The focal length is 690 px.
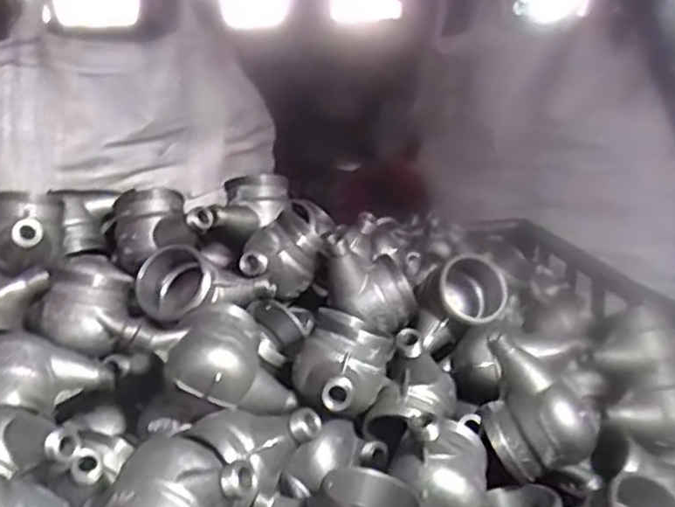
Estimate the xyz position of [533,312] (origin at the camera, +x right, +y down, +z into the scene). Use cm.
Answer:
(25.1, 7.6, 89.3)

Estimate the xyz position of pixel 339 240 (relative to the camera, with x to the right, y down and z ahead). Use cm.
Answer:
(0.2, -1.3, 69.9)

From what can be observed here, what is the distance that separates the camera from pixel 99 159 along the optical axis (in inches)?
47.50

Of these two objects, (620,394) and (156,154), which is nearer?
(620,394)

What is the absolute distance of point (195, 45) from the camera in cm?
119.7

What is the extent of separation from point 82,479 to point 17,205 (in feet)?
0.904

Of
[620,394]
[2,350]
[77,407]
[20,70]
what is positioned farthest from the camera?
[20,70]

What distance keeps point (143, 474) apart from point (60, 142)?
834mm

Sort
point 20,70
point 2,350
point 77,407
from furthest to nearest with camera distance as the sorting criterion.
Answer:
point 20,70
point 77,407
point 2,350

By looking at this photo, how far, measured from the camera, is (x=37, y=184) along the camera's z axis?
1163 millimetres

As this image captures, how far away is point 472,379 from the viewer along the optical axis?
0.690 metres

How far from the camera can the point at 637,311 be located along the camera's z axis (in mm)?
772

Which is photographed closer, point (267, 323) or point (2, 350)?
point (2, 350)

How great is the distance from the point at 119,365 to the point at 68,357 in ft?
0.156

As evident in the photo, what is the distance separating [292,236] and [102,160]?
2.040 ft

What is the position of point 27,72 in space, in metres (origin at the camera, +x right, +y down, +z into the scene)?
(-0.520, -0.302, 1.135)

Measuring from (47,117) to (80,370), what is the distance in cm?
66.2

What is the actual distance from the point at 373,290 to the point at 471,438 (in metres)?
0.185

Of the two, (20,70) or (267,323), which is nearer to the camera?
(267,323)

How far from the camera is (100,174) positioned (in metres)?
1.176

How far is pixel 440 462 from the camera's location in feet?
1.803

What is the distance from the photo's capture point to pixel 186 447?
0.492m

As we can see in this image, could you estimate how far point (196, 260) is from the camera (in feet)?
2.246
